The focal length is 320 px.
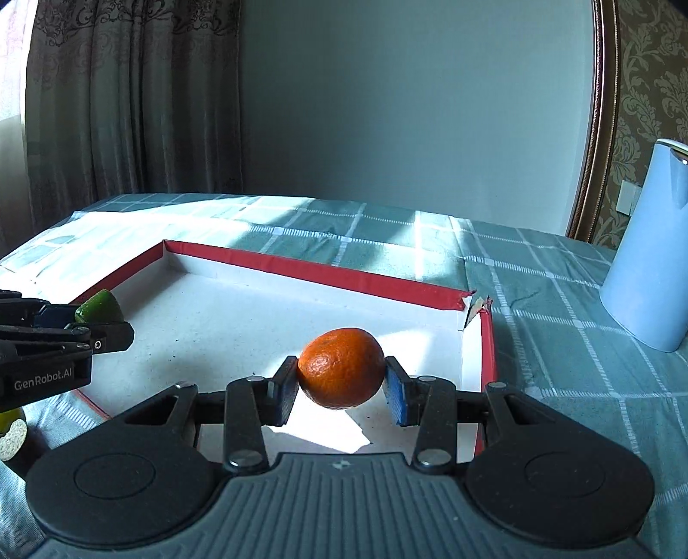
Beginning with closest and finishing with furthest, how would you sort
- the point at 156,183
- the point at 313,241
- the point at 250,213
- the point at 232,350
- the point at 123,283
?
the point at 232,350, the point at 123,283, the point at 313,241, the point at 250,213, the point at 156,183

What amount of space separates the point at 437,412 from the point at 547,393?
181 mm

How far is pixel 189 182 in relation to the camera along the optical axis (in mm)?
1055

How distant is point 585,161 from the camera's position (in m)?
0.607

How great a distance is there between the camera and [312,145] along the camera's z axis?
106.3 centimetres

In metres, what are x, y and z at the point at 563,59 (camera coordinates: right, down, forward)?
(0.624, -0.635, 0.563)

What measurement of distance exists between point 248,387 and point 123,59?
1.028m

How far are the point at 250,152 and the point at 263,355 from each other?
1.164m

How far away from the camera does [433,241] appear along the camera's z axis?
0.420 m

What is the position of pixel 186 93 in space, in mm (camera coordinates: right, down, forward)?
(-552, -691, 909)

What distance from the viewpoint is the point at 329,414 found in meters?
0.185

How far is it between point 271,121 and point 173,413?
1.222 m

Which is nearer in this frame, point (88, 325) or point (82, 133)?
point (88, 325)

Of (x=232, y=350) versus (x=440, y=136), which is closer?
(x=232, y=350)

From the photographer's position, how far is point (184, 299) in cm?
27.3

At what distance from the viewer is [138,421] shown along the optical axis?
0.066 m

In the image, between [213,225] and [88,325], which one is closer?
[88,325]

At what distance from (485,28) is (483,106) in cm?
25.8

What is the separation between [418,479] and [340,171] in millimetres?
1104

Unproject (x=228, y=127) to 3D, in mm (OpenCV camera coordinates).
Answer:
(-446, -634, 1120)

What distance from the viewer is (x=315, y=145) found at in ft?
3.467

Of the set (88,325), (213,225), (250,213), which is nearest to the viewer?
(88,325)

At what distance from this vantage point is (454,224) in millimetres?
481
